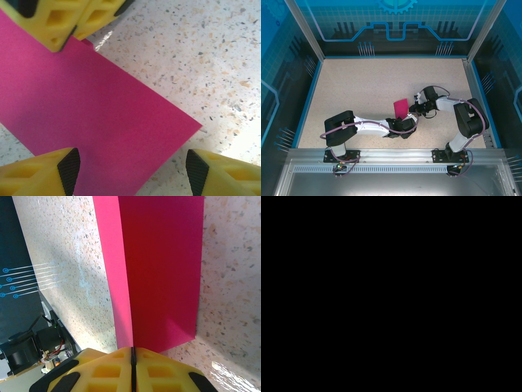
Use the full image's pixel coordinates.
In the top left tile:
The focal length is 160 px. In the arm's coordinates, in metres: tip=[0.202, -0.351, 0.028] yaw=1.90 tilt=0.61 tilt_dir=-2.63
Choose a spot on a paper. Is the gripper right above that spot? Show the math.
Paper: pixel (93, 119)
Spot straight below the gripper: (134, 153)
Offset right in the image: about -0.027 m
Offset up in the image: about 0.022 m
Image right, in the arm's axes = (cos(yaw), sin(yaw)) = (cos(1.90), sin(1.90)) = (-0.323, 0.946)
Image up, in the arm's axes = (-sin(yaw), cos(yaw)) = (-0.946, -0.323)
Move = offset right * image right + offset up * image up = -0.027 * (-0.323, 0.946) + 0.022 * (-0.946, -0.323) = (-0.012, -0.033) m
Target = tip + move = (0.202, -0.351) + (-0.012, -0.033) = (0.190, -0.384) m
Length of the move = sqrt((-0.012)^2 + (-0.033)^2) = 0.035 m
Lined up (within 0.02 m)? 0.035 >= 0.02, so no
